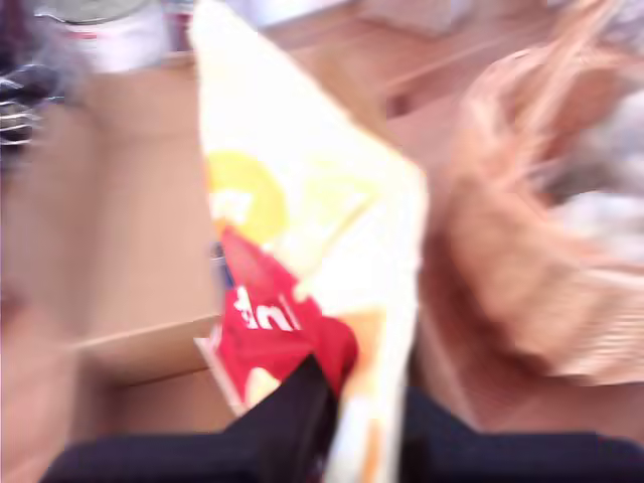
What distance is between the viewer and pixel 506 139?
0.276 m

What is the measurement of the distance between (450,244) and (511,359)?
3.85 inches

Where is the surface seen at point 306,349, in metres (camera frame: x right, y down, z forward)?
(-0.005, 0.025, 0.110)

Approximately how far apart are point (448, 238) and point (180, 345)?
0.216 m

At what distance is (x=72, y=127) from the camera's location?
1.180 feet

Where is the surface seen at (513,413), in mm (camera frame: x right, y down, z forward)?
(120, 108, 297)

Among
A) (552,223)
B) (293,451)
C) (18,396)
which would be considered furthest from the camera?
(18,396)

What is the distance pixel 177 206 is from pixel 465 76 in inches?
14.07

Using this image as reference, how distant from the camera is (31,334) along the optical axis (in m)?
0.348

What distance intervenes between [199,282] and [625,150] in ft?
1.002

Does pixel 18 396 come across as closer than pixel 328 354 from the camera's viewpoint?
No

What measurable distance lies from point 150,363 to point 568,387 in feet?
0.912

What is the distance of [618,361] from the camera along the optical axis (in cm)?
28.0

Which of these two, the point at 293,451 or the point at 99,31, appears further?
the point at 99,31

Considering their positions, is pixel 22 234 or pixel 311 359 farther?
pixel 22 234

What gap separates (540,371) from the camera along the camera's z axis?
12.30 inches

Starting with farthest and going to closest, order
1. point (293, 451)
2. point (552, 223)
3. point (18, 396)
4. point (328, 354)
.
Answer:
point (18, 396)
point (552, 223)
point (328, 354)
point (293, 451)

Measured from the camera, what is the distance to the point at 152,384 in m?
0.318

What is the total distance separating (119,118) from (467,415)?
375 mm

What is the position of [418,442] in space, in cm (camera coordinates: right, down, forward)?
(1.3, 2.8, 6.6)

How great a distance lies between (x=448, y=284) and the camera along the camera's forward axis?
0.357 m

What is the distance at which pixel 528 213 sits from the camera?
0.817ft

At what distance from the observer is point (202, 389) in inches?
12.34
